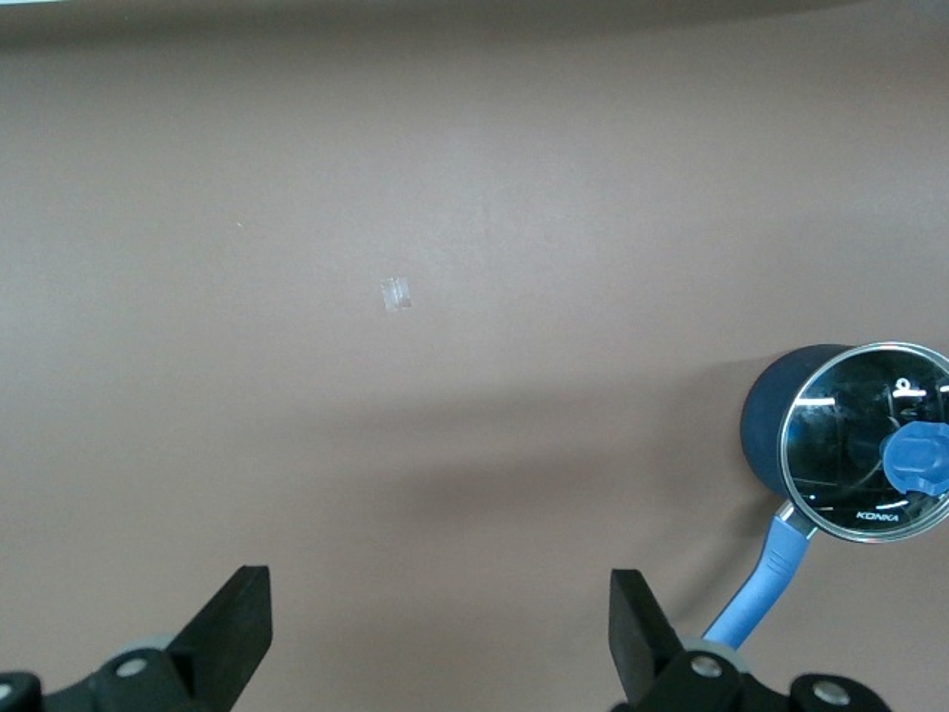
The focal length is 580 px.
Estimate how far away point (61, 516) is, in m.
0.562
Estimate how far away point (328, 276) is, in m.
0.540
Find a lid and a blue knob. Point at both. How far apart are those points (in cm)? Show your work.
Lid: at (878, 389), depth ≈ 47.0 cm
Blue knob: at (917, 448), depth ≈ 43.0 cm
Difference in the image plane ≈ 4.3 cm
Depth difference = 47.0 − 43.0 = 4.0 cm
Total distance = √(difference in the image plane² + depth difference²) = √(4.3² + 4.0²) = 5.9 cm
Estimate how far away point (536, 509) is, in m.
0.563
